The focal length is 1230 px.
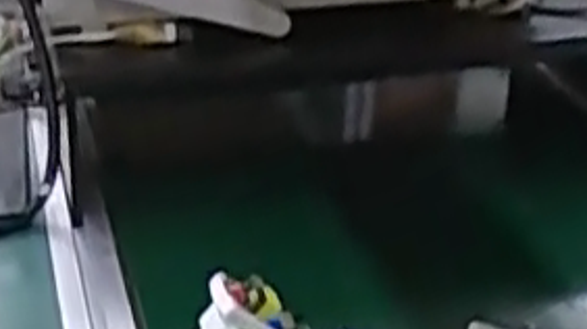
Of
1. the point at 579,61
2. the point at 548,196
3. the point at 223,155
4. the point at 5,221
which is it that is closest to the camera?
the point at 5,221

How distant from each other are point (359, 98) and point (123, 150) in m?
0.36

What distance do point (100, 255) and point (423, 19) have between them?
0.971 ft

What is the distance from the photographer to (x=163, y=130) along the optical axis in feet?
3.77

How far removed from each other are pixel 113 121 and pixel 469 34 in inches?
13.93

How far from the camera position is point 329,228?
50.81 inches

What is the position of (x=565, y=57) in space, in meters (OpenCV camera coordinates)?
(0.196, -0.077, 0.895)

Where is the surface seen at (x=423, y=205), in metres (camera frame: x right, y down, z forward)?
(0.137, 0.043, 1.294)

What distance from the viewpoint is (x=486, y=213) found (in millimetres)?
1262

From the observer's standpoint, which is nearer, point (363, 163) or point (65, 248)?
point (65, 248)

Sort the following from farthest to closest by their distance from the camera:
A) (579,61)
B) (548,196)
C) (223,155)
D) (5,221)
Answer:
(223,155), (548,196), (579,61), (5,221)

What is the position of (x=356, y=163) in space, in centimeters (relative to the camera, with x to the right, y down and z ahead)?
(6.6, -0.1, 128.0)

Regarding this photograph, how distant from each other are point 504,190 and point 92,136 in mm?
405

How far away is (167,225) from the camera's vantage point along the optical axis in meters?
1.18

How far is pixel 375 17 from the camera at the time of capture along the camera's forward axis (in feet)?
2.96

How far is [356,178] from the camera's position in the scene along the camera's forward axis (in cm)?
128.8

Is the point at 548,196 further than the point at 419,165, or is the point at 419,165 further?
the point at 419,165

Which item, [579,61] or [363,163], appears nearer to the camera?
[579,61]

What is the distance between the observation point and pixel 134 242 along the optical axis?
117.1 cm

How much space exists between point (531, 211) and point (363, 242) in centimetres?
22.5

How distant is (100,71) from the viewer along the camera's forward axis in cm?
87.8

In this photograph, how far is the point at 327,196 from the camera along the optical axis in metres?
1.29

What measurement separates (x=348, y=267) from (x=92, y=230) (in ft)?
1.76
